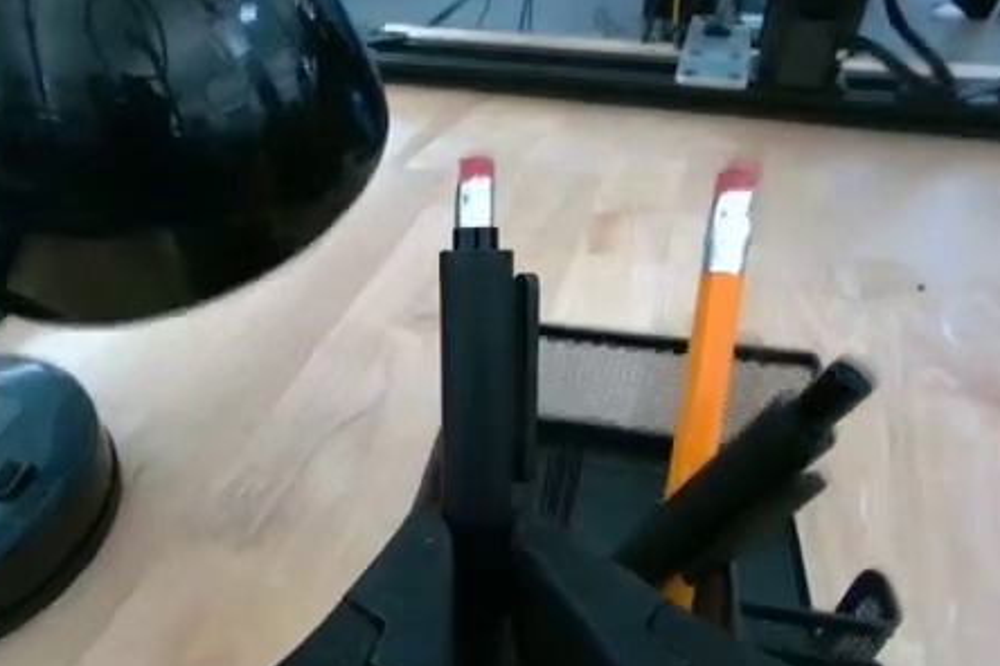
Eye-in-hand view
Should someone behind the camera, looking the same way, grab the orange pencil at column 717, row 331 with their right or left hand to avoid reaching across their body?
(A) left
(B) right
B

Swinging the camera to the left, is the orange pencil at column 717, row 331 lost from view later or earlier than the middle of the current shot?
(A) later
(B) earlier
B

